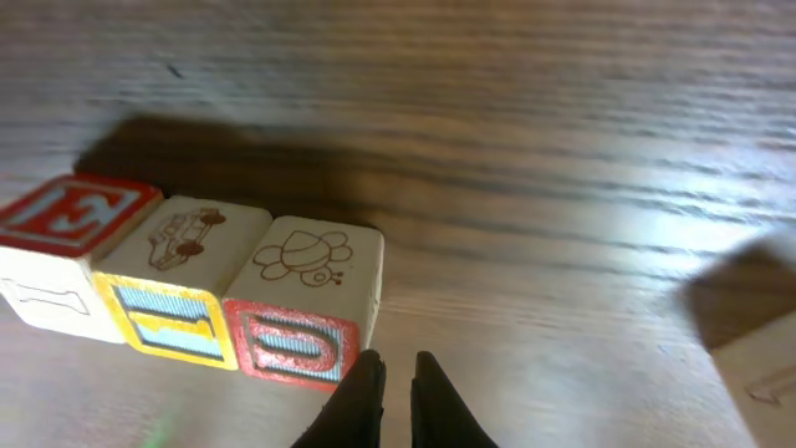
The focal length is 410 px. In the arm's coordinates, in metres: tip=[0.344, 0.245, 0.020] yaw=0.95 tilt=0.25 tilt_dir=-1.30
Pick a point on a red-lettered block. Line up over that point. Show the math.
Red-lettered block: pixel (65, 224)
Spot straight below the gripper: (410, 284)
Offset right in the image ≈ -0.082 m
Offset up in the image ≈ 0.026 m
Image right, in the arm's axes = (cos(yaw), sin(yaw)) = (cos(0.95), sin(0.95)) = (0.582, 0.813)
Image up, in the arm's axes = (-sin(yaw), cos(yaw)) = (-0.813, 0.582)
Move = offset right × image right + offset up × image up = -0.082 × (0.582, 0.813) + 0.026 × (-0.813, 0.582) = (-0.069, -0.052) m
Goal = tip + move = (0.344, 0.245) + (-0.069, -0.052) = (0.275, 0.193) m
Distance to move = √((-0.069)² + (-0.052)²) = 0.086 m
Lined up to begin with (within 0.02 m)? 0.086 ≥ 0.02, so no
